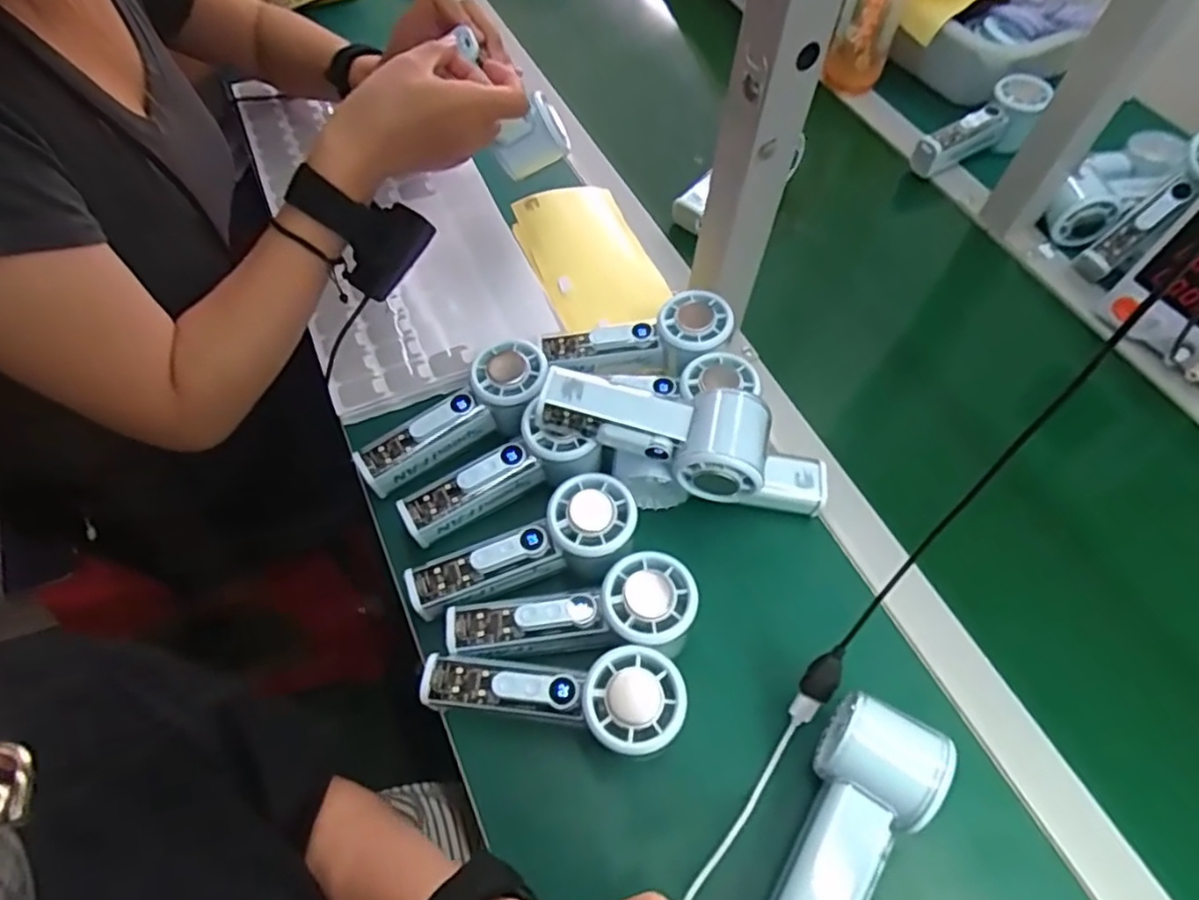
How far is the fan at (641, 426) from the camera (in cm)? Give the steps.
Opposite edges: (540, 417), (767, 448)
True span ≈ 15.0 cm
Span in pixels = √((767 − 540)² + (448 − 417)²) = 229 px
Focal length ≈ 680 px
Depth = focal length × true span / span in pixels = 680 × 15.0 / 229 = 44.5 cm
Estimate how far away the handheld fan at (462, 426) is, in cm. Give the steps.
Opposite edges: (371, 490), (544, 352)
True span ≈ 15.9 cm
Span in pixels = √((544 − 371)² + (490 − 352)²) = 221 px
Depth = focal length × true span / span in pixels = 680 × 15.9 / 221 = 48.9 cm
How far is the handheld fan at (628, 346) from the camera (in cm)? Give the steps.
Opposite edges: (550, 363), (728, 304)
True span ≈ 14.4 cm
Span in pixels = √((728 − 550)² + (363 − 304)²) = 188 px
Depth = focal length × true span / span in pixels = 680 × 14.4 / 188 = 52.1 cm
